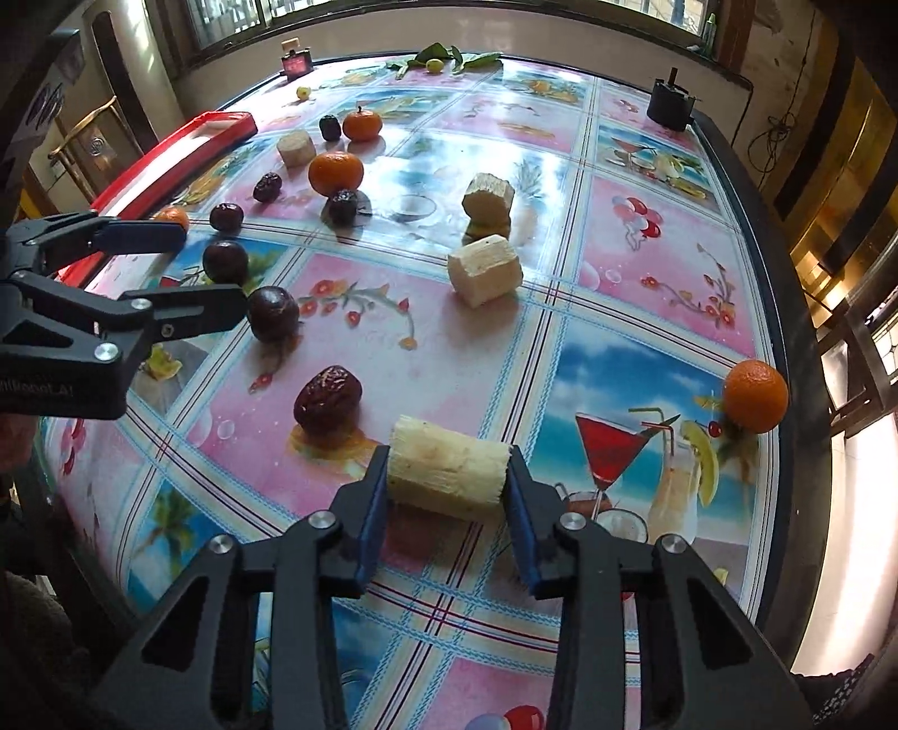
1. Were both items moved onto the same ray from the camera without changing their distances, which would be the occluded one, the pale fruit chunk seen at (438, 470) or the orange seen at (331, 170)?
the orange
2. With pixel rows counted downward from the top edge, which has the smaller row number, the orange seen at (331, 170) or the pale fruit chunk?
the orange
